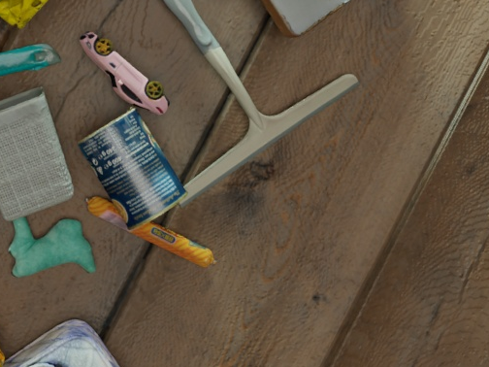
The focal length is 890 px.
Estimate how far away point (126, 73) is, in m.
0.945
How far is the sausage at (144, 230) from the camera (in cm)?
99.1
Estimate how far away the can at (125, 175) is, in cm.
95.2
